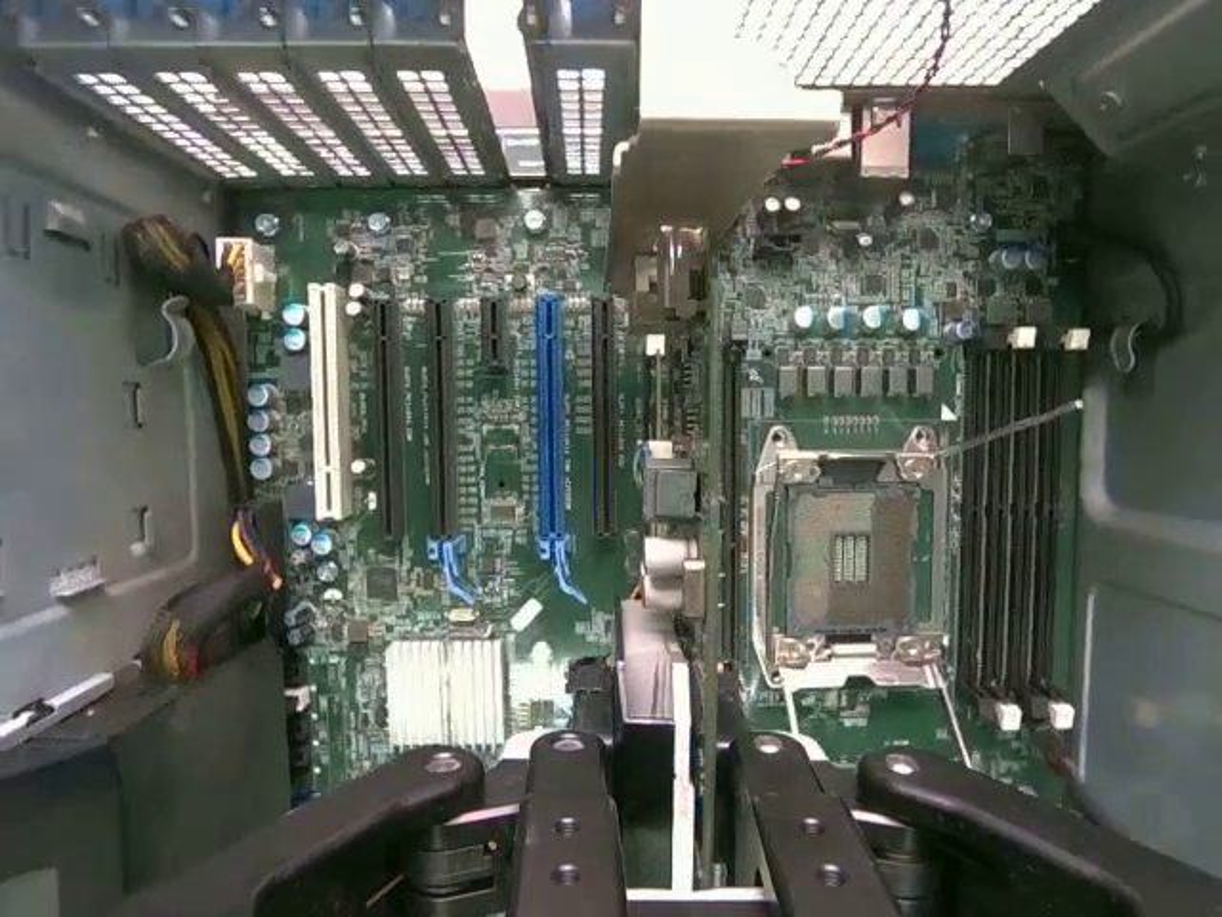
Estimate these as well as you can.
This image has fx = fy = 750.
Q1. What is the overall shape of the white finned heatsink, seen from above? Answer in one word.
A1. Rectangular

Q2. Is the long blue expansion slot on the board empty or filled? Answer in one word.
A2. Empty

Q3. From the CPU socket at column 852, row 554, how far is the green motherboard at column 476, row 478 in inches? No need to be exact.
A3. 6

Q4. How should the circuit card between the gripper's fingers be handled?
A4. Gently by its edges, without bending it

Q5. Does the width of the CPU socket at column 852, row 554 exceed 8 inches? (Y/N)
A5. N

